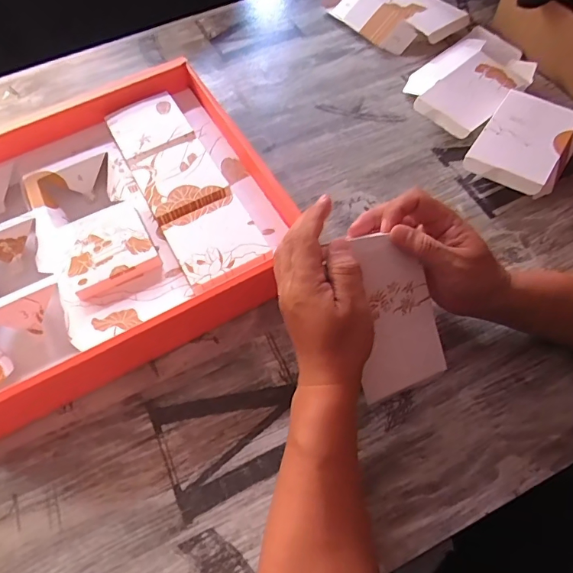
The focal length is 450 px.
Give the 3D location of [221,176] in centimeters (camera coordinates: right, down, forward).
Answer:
(-7.1, -12.0, 49.2)

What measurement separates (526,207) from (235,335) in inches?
14.28

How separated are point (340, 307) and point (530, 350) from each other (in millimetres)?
228

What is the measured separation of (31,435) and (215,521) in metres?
0.192

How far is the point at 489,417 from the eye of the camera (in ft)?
1.342

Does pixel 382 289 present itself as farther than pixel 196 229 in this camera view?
No

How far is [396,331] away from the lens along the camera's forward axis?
1.315 ft

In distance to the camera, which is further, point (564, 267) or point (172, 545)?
point (564, 267)

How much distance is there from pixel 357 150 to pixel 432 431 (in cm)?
35.6

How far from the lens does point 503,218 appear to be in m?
0.514

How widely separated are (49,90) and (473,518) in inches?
30.12

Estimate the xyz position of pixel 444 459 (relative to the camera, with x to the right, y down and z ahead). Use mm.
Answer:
(138, 152, 395)

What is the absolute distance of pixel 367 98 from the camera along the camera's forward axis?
0.624 m

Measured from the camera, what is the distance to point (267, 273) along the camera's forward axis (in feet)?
1.374

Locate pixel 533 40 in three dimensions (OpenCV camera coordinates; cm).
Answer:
(33.3, -33.1, 60.7)

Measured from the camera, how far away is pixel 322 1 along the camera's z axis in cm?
74.4

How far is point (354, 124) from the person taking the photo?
0.603 metres

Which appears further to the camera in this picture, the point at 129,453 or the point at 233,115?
the point at 233,115

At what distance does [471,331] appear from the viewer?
45.0cm

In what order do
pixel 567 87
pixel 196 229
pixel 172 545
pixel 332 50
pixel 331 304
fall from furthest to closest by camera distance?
pixel 332 50 > pixel 567 87 > pixel 196 229 > pixel 172 545 > pixel 331 304

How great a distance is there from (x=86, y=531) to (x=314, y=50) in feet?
2.194

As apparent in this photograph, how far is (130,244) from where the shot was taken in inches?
17.92

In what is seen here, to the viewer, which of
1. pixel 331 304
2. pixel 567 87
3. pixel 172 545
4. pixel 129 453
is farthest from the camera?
pixel 567 87
